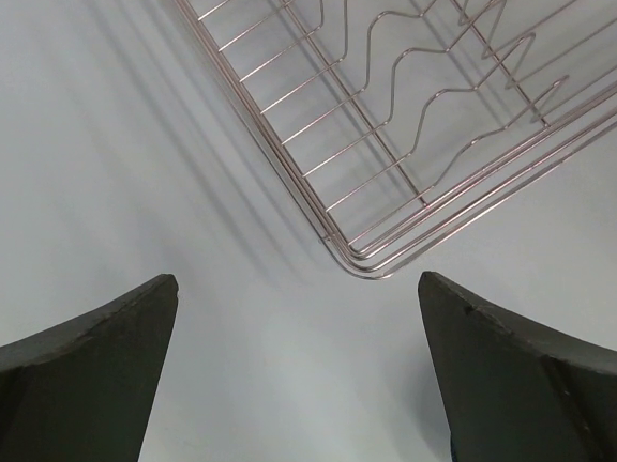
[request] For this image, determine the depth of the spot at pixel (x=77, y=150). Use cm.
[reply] About 34.3 cm
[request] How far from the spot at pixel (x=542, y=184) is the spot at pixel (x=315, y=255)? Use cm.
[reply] About 18.3 cm
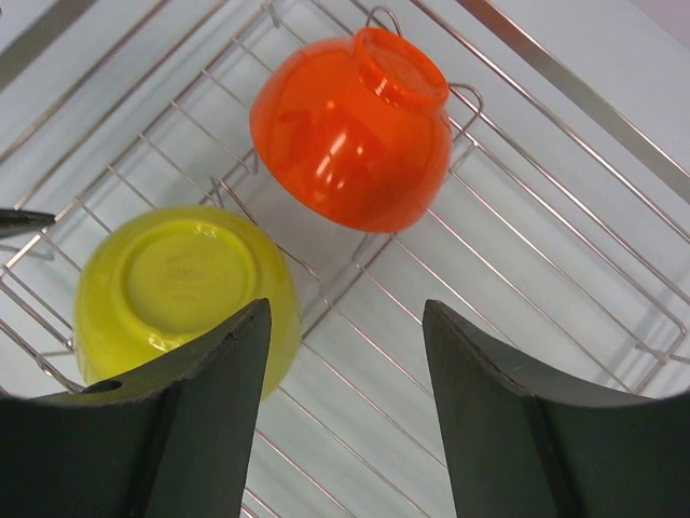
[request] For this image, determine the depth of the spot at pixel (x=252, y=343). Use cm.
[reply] About 12.2 cm
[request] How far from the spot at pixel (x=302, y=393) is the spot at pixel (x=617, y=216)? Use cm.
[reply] About 26.5 cm
